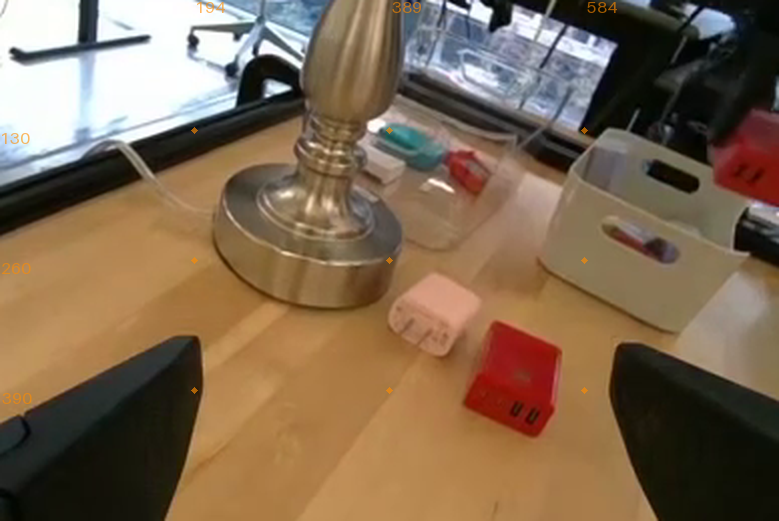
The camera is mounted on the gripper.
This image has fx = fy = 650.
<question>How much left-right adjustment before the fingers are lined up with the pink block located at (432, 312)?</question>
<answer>Right by 4.3 cm.</answer>
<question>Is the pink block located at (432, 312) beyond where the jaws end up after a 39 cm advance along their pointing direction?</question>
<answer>No.</answer>
